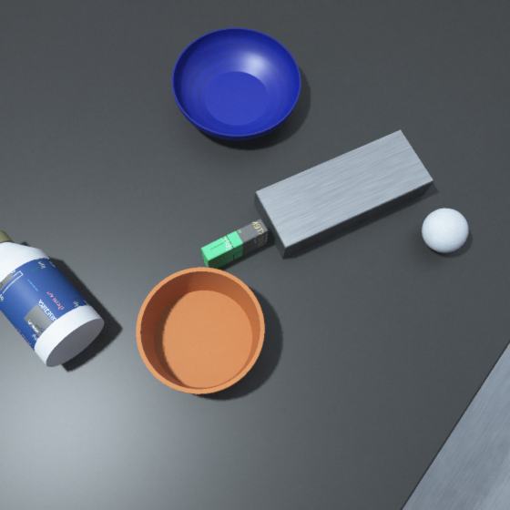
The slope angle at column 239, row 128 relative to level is 23 degrees.
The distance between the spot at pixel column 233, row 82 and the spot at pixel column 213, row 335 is 26 cm.
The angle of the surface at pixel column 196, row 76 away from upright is 60 degrees.
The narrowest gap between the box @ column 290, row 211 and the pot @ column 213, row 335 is 5 cm.
